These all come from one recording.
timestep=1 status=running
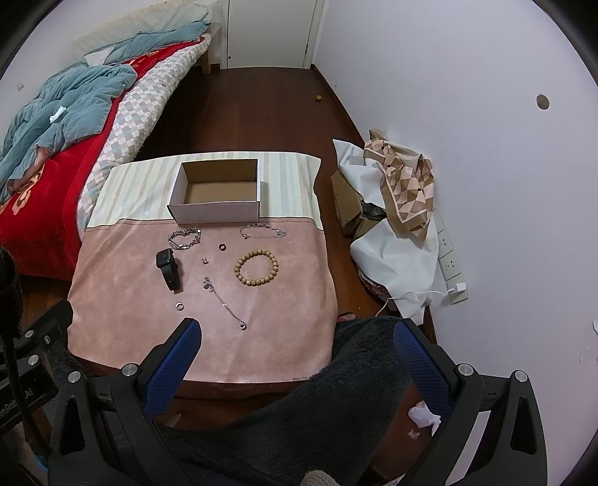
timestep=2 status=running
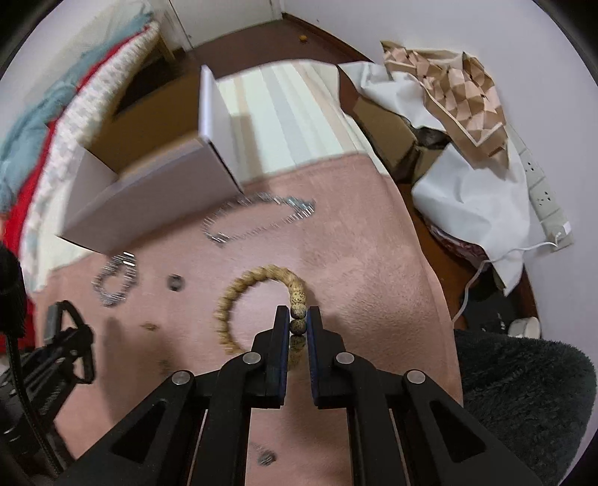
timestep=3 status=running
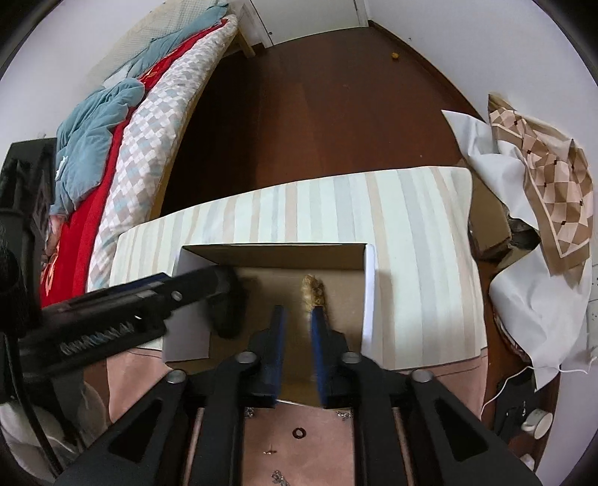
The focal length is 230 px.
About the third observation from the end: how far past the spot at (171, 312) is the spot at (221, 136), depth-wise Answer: 83.4 cm.
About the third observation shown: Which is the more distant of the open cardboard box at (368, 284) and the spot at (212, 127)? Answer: The spot at (212, 127).
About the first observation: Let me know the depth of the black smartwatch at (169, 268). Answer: 35.8 cm.
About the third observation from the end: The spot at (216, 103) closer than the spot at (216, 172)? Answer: No.
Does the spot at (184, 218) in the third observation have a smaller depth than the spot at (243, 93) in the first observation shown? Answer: Yes.
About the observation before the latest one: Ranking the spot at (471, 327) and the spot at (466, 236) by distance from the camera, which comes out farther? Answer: The spot at (471, 327).
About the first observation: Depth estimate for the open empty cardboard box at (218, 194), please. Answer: 48.4 cm.
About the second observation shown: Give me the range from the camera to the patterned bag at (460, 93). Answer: 35.8 cm.
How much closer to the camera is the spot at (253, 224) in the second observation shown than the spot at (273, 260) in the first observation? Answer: 26.1 cm.
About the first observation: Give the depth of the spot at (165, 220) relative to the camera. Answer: 44.0 cm.
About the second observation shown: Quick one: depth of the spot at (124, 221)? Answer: 16.7 cm.
